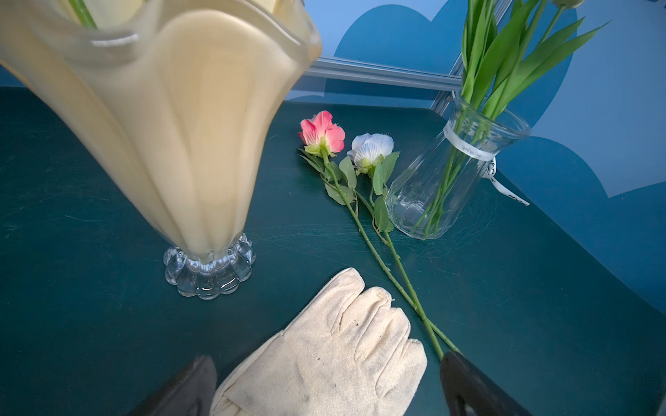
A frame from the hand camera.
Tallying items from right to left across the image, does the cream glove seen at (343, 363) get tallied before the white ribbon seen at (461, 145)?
no
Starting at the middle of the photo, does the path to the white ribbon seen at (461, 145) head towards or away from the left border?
away from
